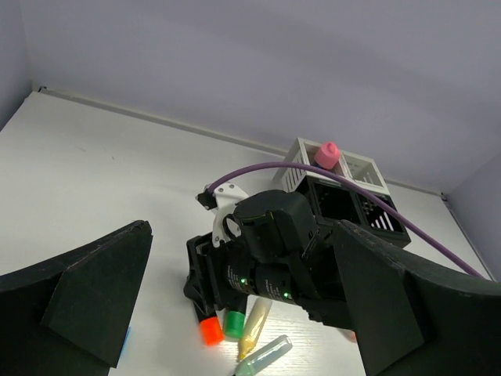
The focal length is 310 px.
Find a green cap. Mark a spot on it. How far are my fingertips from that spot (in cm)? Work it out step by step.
Where the fingertips would meet: pixel (240, 225), depth ~ 14.9 cm
Green cap: pixel (236, 319), depth ~ 43.9 cm
Forward = object depth - fingertip depth = 43.9 - 14.9 = 29.0 cm
Right of the fingertips ~ -1.8 cm
Down from the fingertips ~ 16.6 cm
Distance = sqrt(forward**2 + right**2 + down**2) = sqrt(29.0**2 + (-1.8)**2 + 16.6**2) = 33.5 cm
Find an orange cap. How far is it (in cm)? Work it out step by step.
Position in the image: (211, 329)
Edge pixels: (202, 334), (221, 328)
Size in the image = sqrt((221 - 202)**2 + (334 - 328)**2) = 20 px
True size ~ 2.6 cm
Depth = focal length * true size / size in the image = 310 * 2.6 / 20 = 40.3 cm
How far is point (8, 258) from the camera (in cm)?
39.2
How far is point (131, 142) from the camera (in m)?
0.606
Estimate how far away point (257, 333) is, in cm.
44.4
